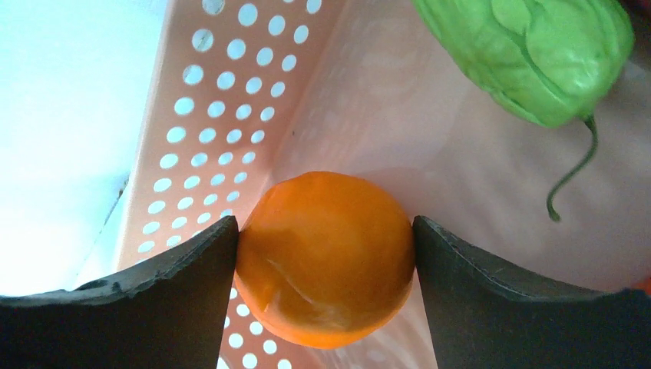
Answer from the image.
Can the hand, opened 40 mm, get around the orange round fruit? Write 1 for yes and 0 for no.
0
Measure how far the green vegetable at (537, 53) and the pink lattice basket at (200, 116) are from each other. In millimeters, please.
131
